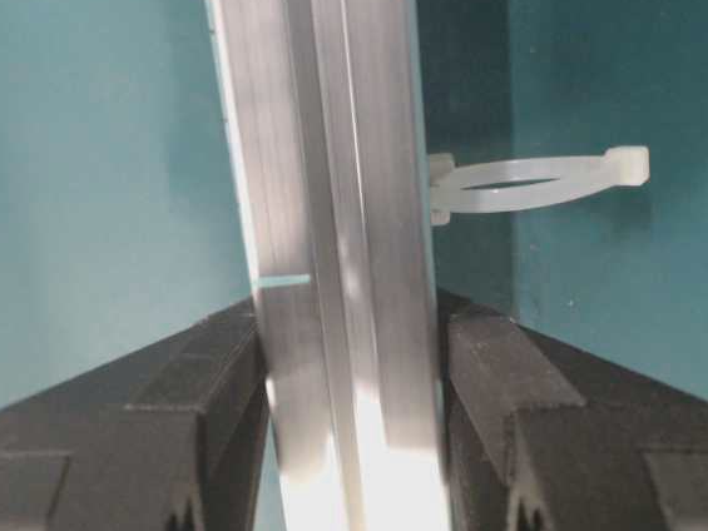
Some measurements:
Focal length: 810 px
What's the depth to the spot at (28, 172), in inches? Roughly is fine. 7
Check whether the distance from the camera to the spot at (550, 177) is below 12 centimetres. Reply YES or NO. NO.
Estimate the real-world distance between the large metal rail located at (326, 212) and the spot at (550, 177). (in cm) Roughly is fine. 6
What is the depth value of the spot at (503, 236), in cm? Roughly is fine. 19
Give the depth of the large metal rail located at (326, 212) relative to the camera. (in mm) 124
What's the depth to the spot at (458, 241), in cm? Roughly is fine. 19
